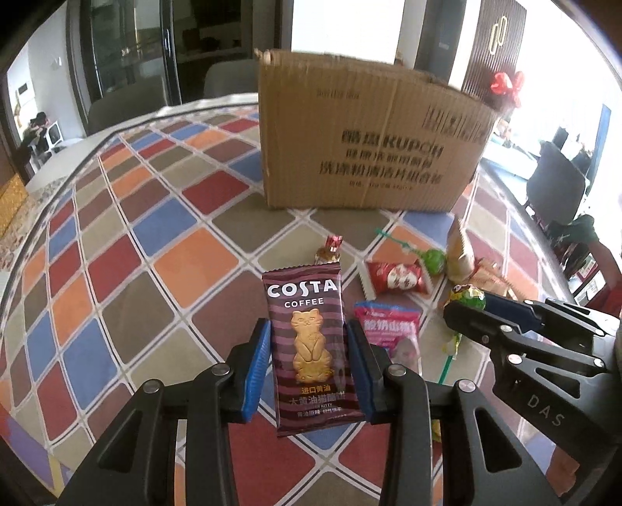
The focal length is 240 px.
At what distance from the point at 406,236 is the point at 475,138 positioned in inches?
5.27

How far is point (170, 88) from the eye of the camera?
102.1 cm

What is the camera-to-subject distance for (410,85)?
0.138 m

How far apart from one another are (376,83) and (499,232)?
10.70 inches

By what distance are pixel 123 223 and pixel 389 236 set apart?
0.313 m

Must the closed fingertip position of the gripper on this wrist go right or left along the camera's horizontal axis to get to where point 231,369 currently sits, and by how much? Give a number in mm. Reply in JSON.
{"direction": "left", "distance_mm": 27}

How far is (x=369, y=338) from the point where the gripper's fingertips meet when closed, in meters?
0.053

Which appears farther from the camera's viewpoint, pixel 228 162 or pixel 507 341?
pixel 228 162

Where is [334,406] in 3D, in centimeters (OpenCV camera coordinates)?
(1.2, 6.7, 9.9)

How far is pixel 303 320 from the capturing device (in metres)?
0.118

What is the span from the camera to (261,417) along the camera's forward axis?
0.135 m

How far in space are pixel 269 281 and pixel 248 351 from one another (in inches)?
1.84

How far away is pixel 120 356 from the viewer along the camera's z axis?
144mm

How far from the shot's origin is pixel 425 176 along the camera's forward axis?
0.218m

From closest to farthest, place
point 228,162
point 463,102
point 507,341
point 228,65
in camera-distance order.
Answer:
1. point 507,341
2. point 463,102
3. point 228,162
4. point 228,65

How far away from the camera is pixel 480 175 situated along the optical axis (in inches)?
14.04

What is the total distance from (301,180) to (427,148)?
0.421 ft

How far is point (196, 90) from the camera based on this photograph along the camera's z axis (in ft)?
5.478

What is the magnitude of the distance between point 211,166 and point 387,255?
26.1 centimetres

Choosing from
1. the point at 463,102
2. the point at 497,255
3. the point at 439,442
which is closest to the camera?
the point at 439,442

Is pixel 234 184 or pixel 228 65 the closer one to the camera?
pixel 234 184

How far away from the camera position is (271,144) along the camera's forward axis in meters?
0.182

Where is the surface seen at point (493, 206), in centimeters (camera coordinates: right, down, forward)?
(30.4, -9.5, 29.8)

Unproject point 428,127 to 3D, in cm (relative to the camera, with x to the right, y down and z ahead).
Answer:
(10.8, -12.3, 17.0)

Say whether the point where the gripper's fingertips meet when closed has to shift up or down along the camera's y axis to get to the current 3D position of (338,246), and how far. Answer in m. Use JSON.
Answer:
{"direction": "up", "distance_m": 0.051}

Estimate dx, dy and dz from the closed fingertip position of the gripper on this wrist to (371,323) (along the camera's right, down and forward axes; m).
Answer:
(0.046, 0.008, 0.035)

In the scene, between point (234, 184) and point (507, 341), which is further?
point (234, 184)
